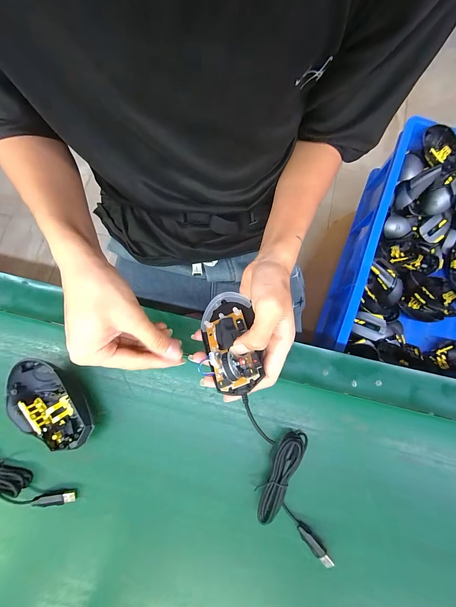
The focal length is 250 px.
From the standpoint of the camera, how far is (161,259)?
39.6cm

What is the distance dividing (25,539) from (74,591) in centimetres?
8.3

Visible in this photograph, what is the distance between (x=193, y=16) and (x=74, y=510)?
0.481 meters

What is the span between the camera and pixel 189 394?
0.327 metres

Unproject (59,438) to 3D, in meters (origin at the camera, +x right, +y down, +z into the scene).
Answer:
(-0.205, 0.164, 0.305)

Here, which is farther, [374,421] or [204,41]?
[374,421]

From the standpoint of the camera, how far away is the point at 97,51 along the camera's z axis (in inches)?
6.78

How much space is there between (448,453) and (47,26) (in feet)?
1.782

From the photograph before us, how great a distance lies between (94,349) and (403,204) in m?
0.748

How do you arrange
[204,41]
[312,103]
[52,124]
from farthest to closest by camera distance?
[312,103] → [52,124] → [204,41]

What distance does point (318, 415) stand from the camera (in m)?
0.314

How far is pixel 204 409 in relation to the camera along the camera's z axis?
325 millimetres

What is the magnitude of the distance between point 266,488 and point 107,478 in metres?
0.200

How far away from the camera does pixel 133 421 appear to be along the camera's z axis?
1.088ft

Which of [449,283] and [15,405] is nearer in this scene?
[15,405]

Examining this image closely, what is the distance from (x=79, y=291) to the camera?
0.208 m

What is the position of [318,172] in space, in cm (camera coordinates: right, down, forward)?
(10.9, -15.7, 30.1)

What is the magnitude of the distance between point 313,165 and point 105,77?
22.6 cm

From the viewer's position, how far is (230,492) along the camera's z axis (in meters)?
0.316

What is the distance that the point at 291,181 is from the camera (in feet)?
1.006

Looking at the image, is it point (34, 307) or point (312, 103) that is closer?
point (312, 103)

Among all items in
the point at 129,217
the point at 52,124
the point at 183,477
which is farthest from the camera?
the point at 129,217

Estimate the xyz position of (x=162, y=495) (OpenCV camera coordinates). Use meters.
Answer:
(-0.085, 0.249, 0.324)
